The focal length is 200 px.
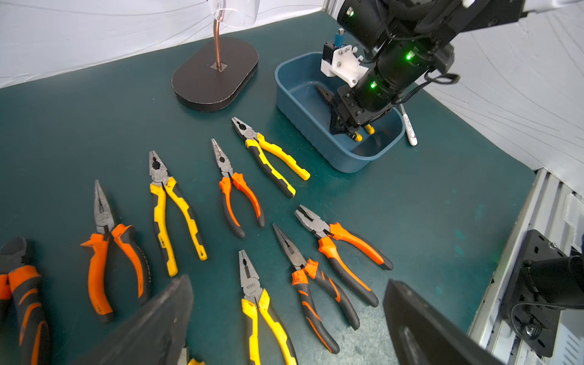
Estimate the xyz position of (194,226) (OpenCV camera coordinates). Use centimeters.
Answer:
(-12.6, 6.3, 27.4)

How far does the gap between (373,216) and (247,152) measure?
24.1 centimetres

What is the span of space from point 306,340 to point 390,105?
0.32 metres

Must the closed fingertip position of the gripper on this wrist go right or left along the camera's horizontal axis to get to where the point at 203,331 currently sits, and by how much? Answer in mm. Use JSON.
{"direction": "left", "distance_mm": 99}

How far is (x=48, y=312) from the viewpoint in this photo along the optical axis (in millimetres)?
221

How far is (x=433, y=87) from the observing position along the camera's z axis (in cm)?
58.2

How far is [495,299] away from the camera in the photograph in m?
0.32

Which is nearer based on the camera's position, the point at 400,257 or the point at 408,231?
the point at 400,257

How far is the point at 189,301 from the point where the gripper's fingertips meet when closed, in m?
0.05

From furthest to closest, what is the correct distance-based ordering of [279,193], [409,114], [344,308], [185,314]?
[409,114] → [279,193] → [344,308] → [185,314]

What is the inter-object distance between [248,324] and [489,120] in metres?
0.70

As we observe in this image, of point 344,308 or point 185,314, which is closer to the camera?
point 185,314

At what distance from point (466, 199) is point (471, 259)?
0.383ft

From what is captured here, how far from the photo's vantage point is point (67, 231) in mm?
259

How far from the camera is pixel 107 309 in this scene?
222mm

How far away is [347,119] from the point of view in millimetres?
331

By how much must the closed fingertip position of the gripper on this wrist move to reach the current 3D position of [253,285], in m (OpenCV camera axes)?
(-0.044, 0.077, 0.160)

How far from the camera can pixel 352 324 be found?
0.26 m

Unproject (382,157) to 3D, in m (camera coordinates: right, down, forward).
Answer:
(0.192, -0.036, 0.416)

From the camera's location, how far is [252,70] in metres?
0.44

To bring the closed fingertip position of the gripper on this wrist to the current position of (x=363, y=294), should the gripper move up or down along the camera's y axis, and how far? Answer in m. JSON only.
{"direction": "down", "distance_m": 0.098}

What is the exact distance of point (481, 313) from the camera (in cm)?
30.5

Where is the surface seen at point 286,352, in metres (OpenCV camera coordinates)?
(-0.003, 0.188, 0.234)

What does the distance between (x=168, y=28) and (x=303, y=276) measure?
53.2 cm

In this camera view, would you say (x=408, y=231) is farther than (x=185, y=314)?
Yes

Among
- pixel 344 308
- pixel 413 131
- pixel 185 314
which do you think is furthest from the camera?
pixel 413 131

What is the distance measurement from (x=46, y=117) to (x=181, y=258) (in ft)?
1.03
